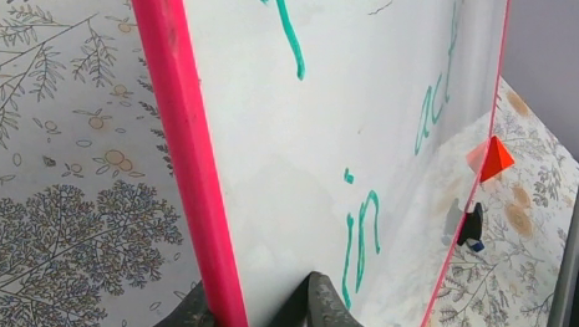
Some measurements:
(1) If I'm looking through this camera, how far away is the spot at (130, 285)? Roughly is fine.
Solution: 26 cm
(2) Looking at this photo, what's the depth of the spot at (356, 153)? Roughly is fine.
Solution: 16 cm
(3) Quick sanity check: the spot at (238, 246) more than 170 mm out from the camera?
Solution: no
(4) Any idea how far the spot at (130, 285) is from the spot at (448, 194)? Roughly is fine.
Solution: 20 cm
